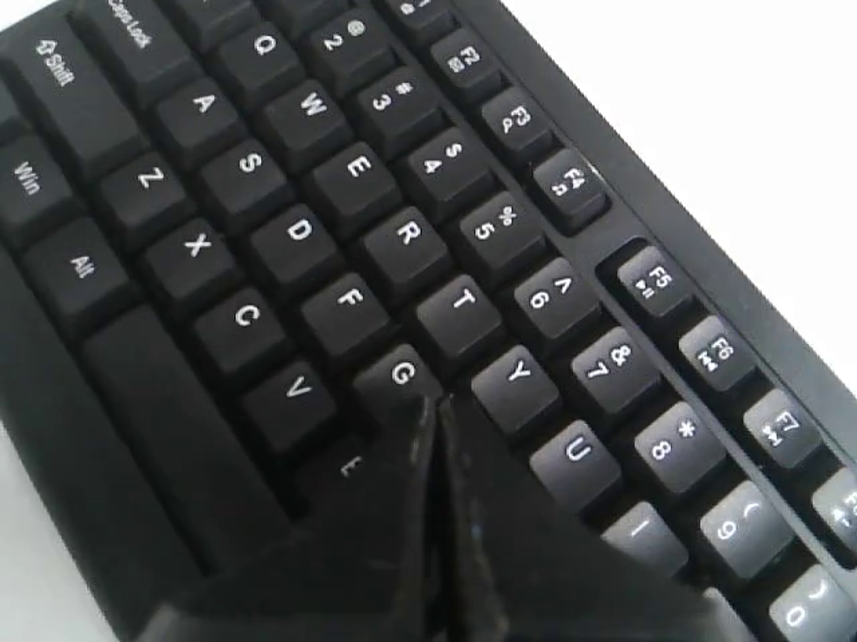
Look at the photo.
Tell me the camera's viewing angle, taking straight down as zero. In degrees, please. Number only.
15
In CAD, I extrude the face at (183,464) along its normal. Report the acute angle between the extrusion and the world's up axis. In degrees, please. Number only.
6
